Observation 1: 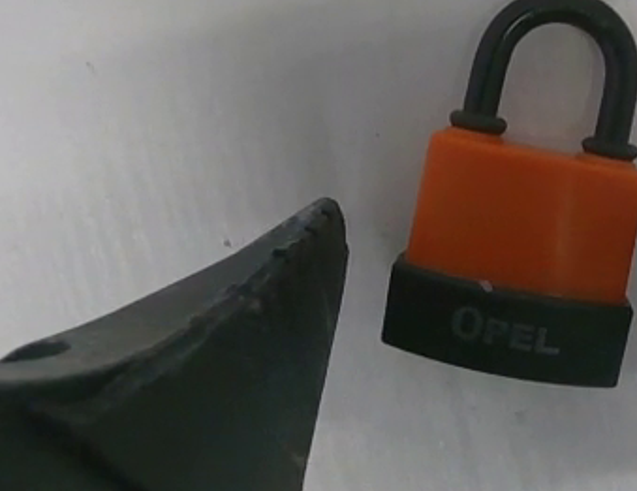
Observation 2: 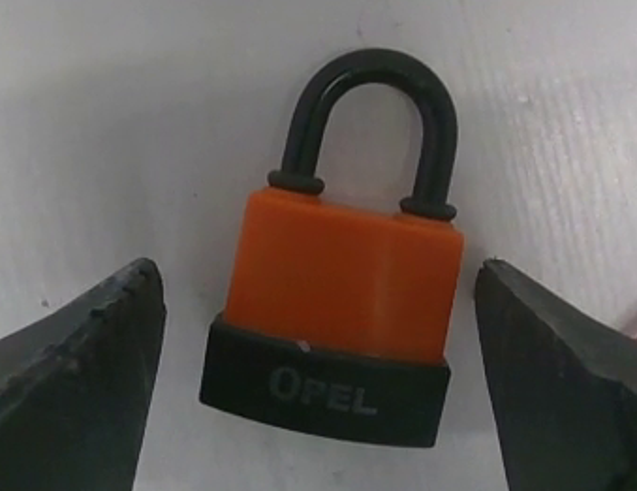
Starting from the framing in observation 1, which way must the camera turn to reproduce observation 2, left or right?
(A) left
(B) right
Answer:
B
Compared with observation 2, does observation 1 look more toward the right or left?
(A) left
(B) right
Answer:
A
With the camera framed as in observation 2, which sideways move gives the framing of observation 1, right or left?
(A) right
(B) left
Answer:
B
